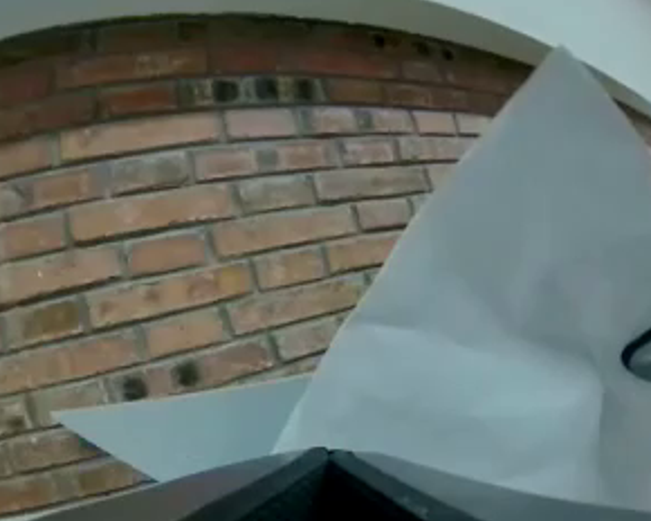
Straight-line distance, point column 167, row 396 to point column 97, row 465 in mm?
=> I get 150 mm.
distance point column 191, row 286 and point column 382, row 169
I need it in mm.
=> About 379 mm apart.
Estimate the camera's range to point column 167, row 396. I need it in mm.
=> About 424 mm.
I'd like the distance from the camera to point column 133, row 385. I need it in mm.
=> Its depth is about 408 mm.
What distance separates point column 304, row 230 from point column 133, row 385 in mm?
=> Close to 339 mm.
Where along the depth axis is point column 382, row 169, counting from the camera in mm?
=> It's 598 mm away.
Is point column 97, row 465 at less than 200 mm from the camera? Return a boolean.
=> false
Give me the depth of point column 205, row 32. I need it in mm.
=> 479 mm from the camera.
